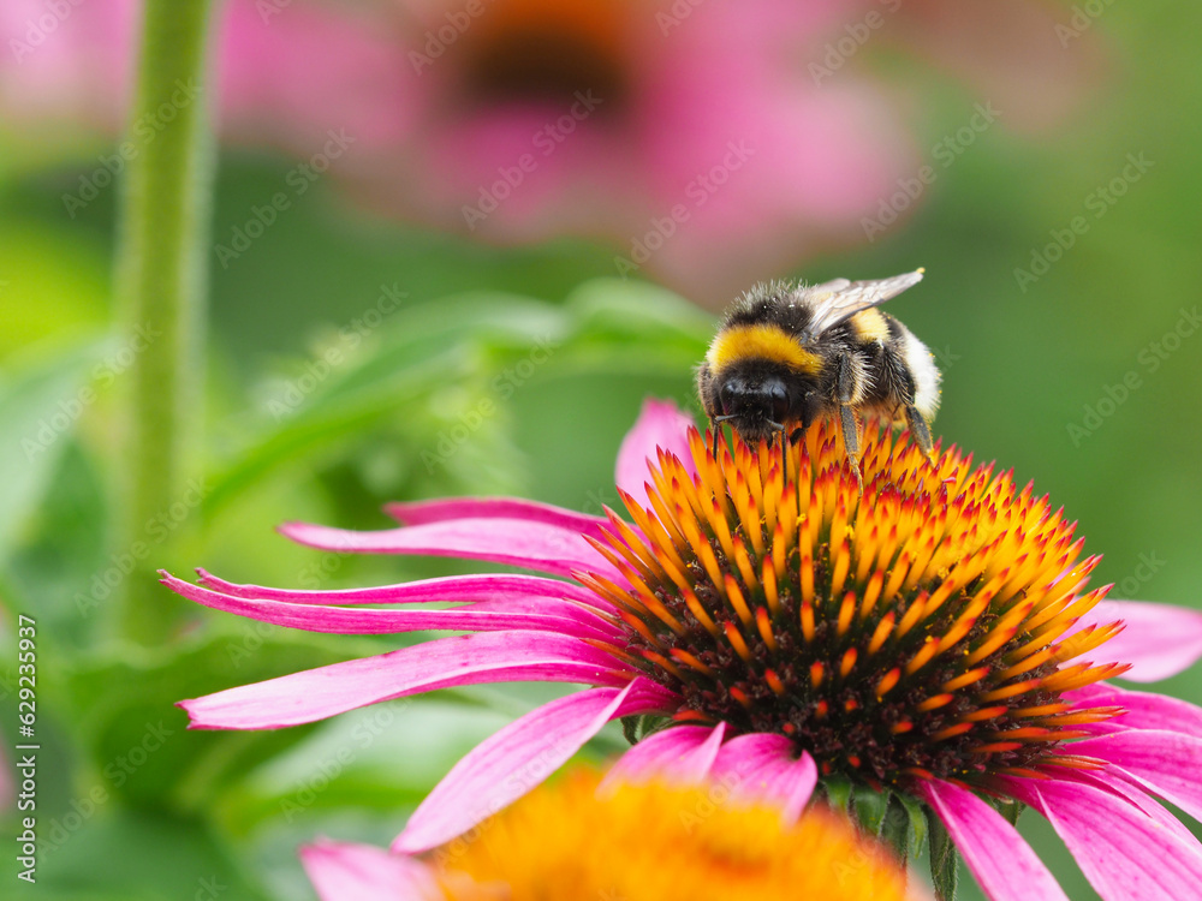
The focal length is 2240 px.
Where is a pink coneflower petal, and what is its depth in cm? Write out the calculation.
Location: (406, 678)
Opposite edges: (186, 710), (612, 656)
Apparent size = sqrt((612 - 186)^2 + (710 - 656)^2) = 429 px
True size: about 2.6 cm
Depth = focal length * true size / apparent size = 2240 * 2.6 / 429 = 13.6 cm
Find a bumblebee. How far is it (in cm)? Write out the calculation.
Location: (820, 363)
Opposite edges: (697, 370), (933, 363)
Apparent size = sqrt((933 - 697)^2 + (370 - 363)^2) = 236 px
True size: about 1.6 cm
Depth = focal length * true size / apparent size = 2240 * 1.6 / 236 = 15.2 cm
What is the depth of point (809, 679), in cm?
13.8
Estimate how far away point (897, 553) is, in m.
0.14
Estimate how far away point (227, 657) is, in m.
0.15
